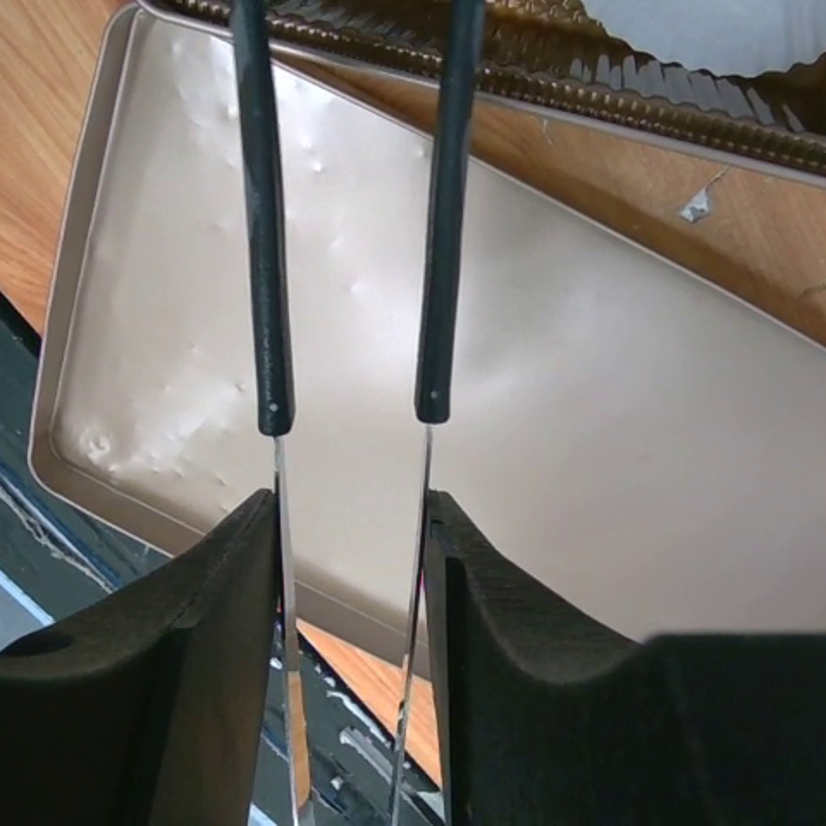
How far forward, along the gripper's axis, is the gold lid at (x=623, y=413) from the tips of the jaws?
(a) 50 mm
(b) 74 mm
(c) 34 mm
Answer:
b
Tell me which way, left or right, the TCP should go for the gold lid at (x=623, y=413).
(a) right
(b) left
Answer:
a
